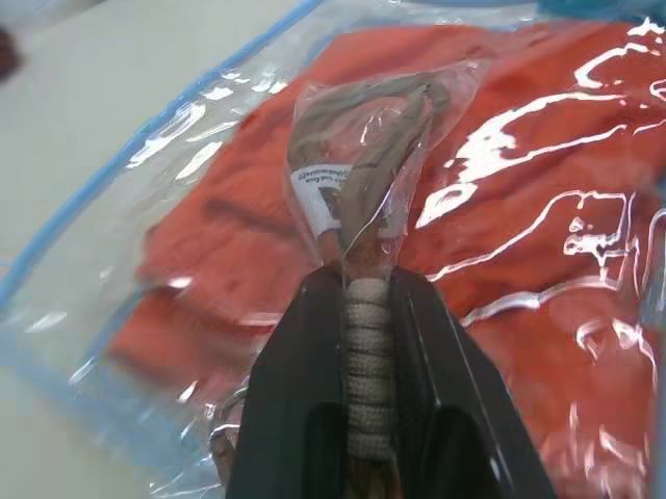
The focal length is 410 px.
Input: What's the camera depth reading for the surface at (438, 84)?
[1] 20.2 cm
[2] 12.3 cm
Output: 2
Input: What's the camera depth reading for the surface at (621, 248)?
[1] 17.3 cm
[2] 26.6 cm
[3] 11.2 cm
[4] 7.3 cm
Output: 3
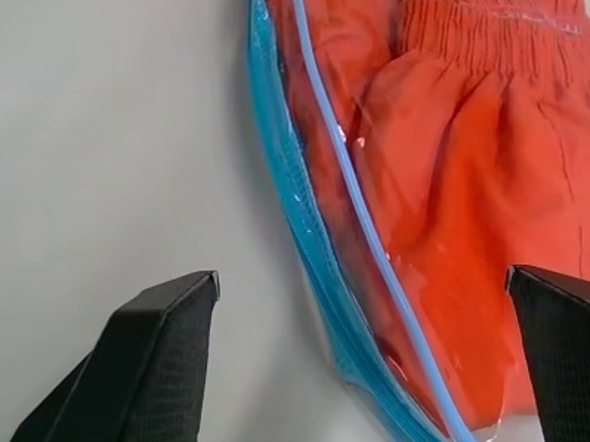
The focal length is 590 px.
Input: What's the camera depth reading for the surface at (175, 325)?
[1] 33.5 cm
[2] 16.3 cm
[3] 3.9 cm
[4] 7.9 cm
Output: 4
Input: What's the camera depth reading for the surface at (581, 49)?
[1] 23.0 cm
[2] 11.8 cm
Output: 1
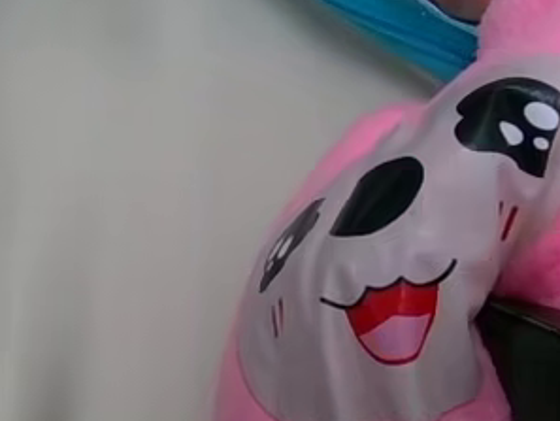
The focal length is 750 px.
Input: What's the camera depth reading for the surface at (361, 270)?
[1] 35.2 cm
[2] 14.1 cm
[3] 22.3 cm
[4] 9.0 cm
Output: 4
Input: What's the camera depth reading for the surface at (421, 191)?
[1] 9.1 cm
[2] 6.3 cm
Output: 1
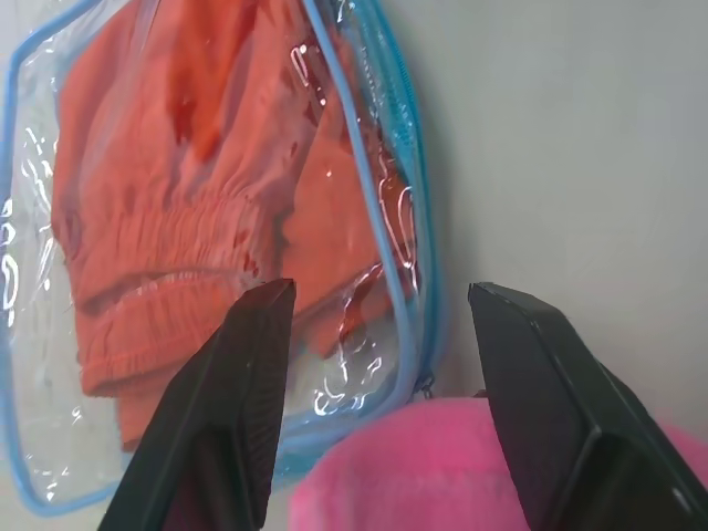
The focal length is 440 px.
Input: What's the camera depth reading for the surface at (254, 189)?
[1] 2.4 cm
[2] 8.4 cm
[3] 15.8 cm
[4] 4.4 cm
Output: 3
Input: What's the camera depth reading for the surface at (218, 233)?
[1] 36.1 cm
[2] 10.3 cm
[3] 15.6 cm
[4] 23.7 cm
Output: 3
